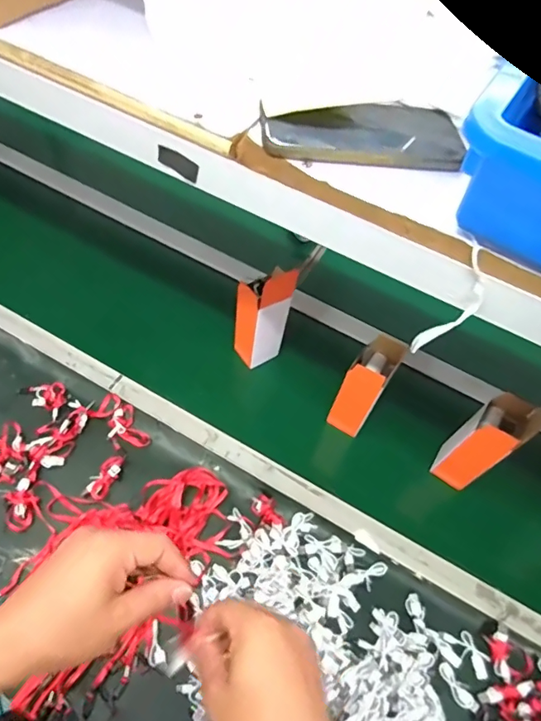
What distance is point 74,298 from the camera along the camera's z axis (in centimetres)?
140.1

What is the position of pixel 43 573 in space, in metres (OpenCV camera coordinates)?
(-0.162, 0.152, 0.350)

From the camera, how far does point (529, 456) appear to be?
2.778 feet

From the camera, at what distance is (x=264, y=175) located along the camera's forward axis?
1.224 ft

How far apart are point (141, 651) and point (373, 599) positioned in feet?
1.086

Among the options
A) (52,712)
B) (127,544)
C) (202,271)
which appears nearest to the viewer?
(127,544)

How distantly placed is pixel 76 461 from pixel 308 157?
2.055 feet

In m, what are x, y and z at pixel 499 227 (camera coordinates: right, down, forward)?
(0.148, -0.086, 0.318)

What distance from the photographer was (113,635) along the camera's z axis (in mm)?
343

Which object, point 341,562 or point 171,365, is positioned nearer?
point 341,562

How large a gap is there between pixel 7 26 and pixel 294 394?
0.857 meters

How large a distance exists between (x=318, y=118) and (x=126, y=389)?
23.78 inches

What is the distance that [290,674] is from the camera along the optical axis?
1.081ft

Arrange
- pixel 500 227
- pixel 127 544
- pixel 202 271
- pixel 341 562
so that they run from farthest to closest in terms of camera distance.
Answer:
1. pixel 202 271
2. pixel 341 562
3. pixel 127 544
4. pixel 500 227

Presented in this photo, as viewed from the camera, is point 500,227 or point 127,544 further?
point 127,544

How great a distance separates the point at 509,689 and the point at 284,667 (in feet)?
1.691

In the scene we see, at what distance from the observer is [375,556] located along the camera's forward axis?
0.748 meters

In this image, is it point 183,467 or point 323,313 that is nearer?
point 183,467

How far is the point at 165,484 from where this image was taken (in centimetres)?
77.4

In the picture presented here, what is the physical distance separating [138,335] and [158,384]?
160 millimetres

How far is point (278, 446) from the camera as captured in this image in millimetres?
1175

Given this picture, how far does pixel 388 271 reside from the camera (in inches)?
15.34

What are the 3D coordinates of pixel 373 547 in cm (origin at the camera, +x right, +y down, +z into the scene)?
(15.9, 28.9, 75.8)
